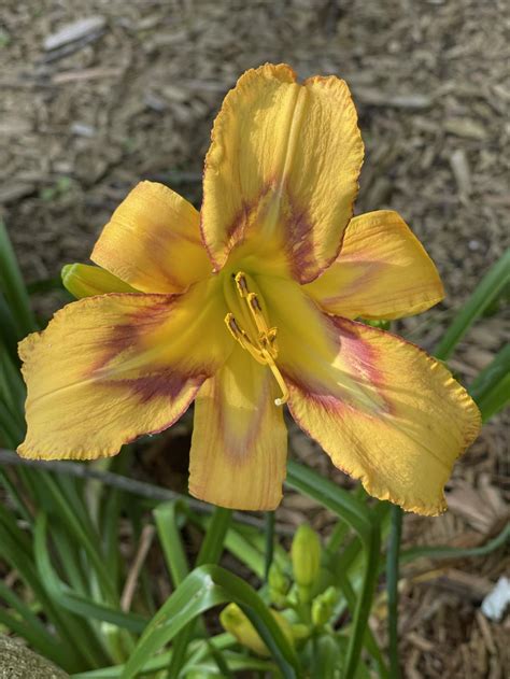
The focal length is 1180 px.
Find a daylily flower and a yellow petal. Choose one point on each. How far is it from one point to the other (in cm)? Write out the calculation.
Daylily flower: pixel (255, 316), depth ≈ 32.6 cm
Yellow petal: pixel (371, 401), depth ≈ 31.6 cm
Difference across the image ≈ 3.9 cm
Depth difference = 32.6 − 31.6 = 1.0 cm
Total distance = √(difference across the image² + depth difference²) = √(3.9² + 1.0²) = 4.0 cm
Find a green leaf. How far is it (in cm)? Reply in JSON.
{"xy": [71, 594], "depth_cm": 40.0}
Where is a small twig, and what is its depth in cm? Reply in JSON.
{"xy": [137, 567], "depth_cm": 48.3}
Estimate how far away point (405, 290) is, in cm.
31.5
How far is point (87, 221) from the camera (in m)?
0.636
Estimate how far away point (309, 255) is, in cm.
31.3
